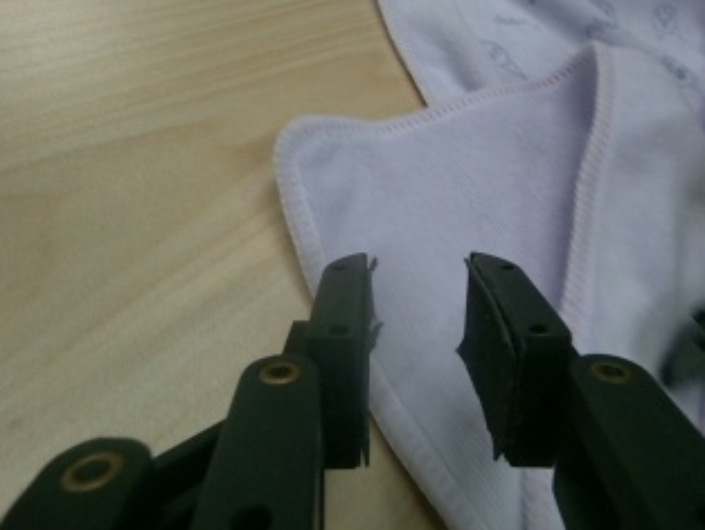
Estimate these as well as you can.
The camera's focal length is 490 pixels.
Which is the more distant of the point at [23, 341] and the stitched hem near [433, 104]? stitched hem near [433, 104]
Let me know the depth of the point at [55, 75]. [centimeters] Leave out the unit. 14.3
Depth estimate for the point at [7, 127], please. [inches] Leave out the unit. 5.1
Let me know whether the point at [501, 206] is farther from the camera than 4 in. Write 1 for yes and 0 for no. 1
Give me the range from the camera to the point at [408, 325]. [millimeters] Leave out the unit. 118
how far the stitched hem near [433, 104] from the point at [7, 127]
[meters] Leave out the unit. 0.133
